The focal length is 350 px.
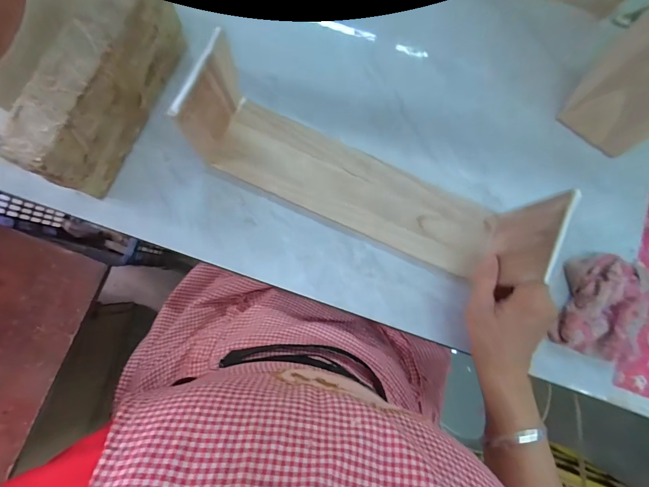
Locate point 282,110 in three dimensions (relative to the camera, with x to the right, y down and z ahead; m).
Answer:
(-0.048, -0.155, 0.403)

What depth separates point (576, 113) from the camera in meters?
0.412

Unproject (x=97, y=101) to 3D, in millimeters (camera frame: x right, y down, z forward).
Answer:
(-198, -124, 303)

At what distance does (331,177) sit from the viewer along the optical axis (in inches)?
15.37

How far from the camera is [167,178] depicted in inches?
15.32

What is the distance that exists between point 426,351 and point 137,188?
1.334 ft

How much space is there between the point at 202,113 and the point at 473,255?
0.317m

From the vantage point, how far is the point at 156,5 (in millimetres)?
324

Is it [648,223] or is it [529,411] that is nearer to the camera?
[529,411]

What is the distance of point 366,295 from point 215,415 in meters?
0.237

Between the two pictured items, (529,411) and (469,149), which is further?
(469,149)

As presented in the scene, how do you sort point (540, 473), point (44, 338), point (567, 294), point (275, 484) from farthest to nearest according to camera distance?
point (44, 338) → point (567, 294) → point (540, 473) → point (275, 484)

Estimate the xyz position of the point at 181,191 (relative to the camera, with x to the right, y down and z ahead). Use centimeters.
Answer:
(-15.9, -5.7, 38.7)

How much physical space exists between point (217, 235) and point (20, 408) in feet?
1.613

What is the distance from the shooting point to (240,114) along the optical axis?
1.294 ft

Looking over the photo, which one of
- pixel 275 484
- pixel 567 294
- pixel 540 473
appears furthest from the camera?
pixel 567 294

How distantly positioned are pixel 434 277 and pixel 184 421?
0.964 feet

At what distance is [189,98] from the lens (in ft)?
0.929

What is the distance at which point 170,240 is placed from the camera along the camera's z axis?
368 millimetres

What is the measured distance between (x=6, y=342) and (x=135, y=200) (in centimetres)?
42.3

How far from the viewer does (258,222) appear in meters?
0.384

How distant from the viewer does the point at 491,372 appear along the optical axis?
1.084ft
